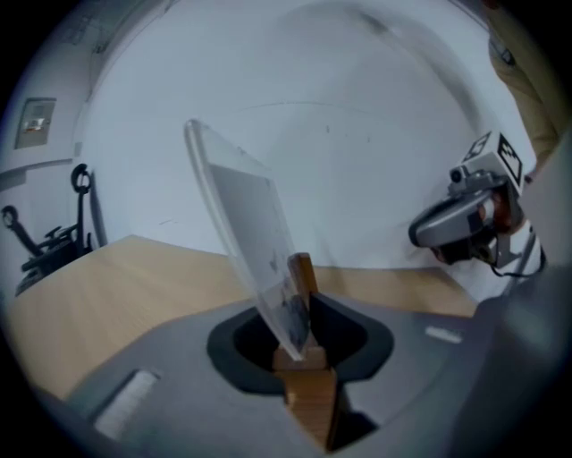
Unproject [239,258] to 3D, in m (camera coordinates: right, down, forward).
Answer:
(-0.026, 0.016, 0.063)

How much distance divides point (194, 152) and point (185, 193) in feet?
0.91

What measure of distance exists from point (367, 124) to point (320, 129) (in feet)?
0.28

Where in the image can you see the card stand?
(304,284)

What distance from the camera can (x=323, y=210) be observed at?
0.25 m

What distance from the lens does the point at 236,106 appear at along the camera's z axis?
20.0 cm

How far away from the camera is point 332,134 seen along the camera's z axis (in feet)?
0.66

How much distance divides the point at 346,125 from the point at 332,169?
8.3 cm

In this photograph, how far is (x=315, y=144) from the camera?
8.19 inches

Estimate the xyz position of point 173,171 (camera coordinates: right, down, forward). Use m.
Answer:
(-0.286, -0.135, 0.251)

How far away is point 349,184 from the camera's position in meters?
0.22

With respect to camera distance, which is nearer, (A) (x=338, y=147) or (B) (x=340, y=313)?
(B) (x=340, y=313)

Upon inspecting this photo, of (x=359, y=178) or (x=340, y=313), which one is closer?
(x=340, y=313)

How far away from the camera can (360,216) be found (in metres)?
0.24

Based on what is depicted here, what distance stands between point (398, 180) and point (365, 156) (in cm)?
7.8

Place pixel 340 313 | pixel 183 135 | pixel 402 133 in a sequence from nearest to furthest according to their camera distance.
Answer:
pixel 340 313 < pixel 402 133 < pixel 183 135

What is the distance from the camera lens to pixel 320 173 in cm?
22.2

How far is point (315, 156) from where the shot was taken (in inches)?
8.43
